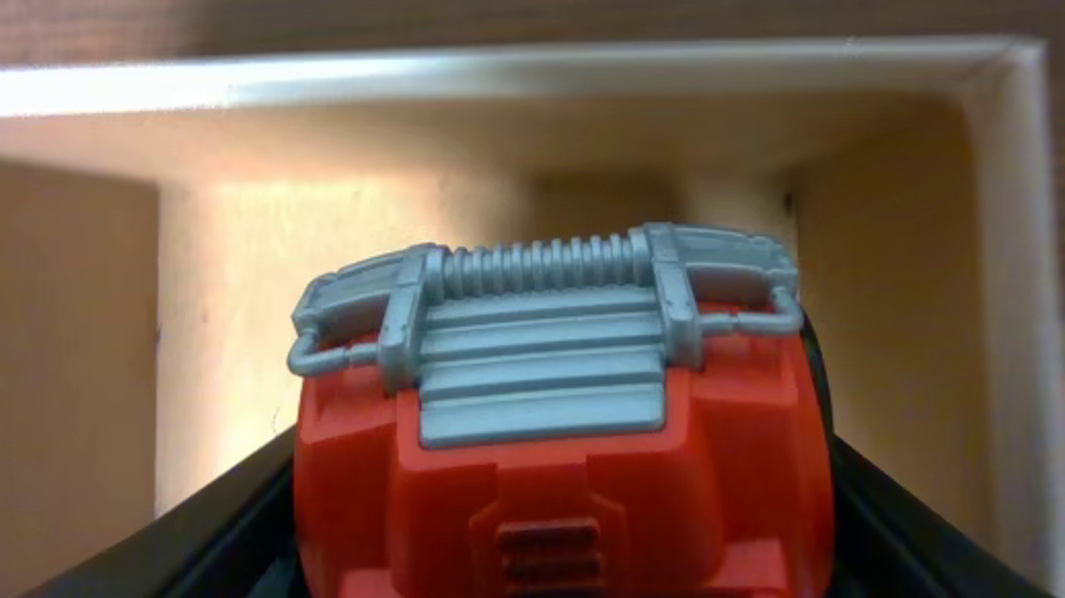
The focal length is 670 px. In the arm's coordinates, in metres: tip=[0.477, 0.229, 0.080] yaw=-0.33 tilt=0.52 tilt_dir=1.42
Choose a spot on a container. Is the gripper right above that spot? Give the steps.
Container: pixel (922, 249)
Spot straight below the gripper: (560, 474)
Gap right in the picture ≈ 0.055 m
Gap up in the picture ≈ 0.033 m
Picture right, in the arm's axes = (cos(yaw), sin(yaw)) = (cos(-0.33), sin(-0.33)) = (0.946, -0.324)
Picture up, in the arm's axes = (-sin(yaw), cos(yaw)) = (0.324, 0.946)
Move = gap right · picture right + gap up · picture up = 0.055 · (0.946, -0.324) + 0.033 · (0.324, 0.946) = (0.063, 0.013) m
New position = tip + move = (0.477, 0.229) + (0.063, 0.013) = (0.540, 0.242) m
Distance to move = √(0.063² + 0.013²) = 0.064 m
Lined up (within 0.02 m)? 0.064 ≥ 0.02, so no
